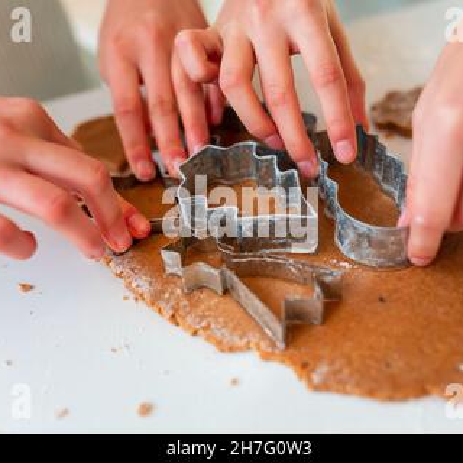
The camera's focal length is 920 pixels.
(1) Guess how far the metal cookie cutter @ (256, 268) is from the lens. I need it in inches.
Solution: 15.6
